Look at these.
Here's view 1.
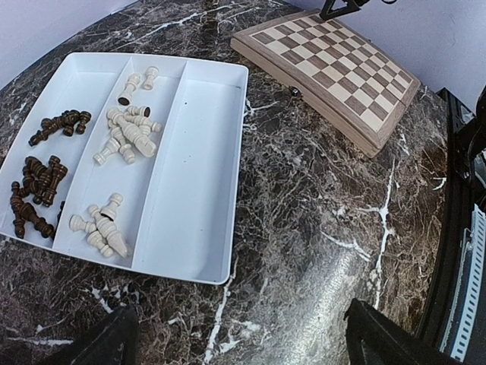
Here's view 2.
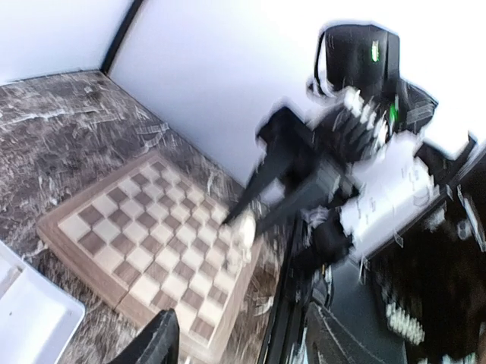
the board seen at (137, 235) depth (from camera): 13.3 inches
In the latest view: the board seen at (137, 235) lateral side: Left
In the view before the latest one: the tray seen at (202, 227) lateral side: Left
